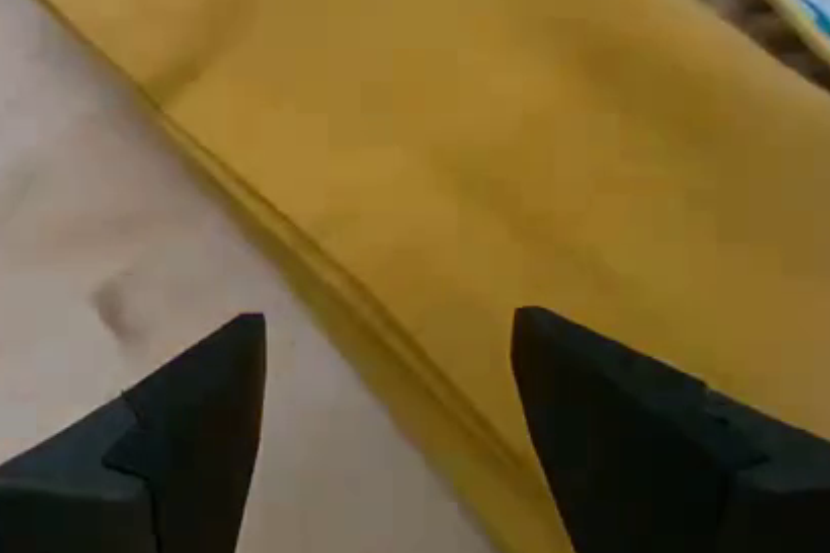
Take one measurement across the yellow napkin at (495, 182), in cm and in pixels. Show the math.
Actual size ≈ 10.8 cm
Endpoints: (329, 327), (699, 6)
Size in pixels = √((699 − 329)² + (327 − 6)²) = 490 px
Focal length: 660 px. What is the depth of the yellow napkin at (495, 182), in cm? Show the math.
Distance from the camera = focal length × actual size ÷ size in pixels = 660 × 10.8 ÷ 490 = 14.5 cm
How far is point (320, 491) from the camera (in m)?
0.137
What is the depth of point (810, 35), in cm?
13.6
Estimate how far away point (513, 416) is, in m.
0.126
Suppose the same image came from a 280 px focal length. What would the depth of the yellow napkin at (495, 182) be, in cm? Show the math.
Distance from the camera = focal length × actual size ÷ size in pixels = 280 × 10.8 ÷ 490 = 6.2 cm
